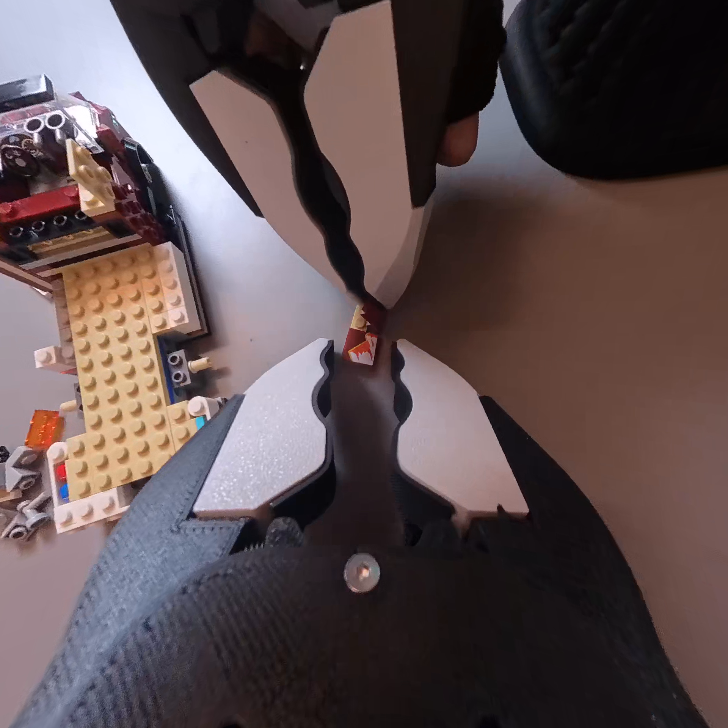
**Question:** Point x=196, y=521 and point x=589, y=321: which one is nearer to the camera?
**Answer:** Point x=196, y=521.

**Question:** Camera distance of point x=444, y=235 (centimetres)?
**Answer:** About 16.0 cm.

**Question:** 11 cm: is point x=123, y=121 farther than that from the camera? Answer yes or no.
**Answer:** yes

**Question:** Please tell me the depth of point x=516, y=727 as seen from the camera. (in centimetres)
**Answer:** I'd estimate 3.6 cm.

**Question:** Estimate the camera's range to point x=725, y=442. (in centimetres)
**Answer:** Approximately 13.9 cm.

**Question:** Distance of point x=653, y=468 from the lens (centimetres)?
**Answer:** Its depth is about 13.8 cm.

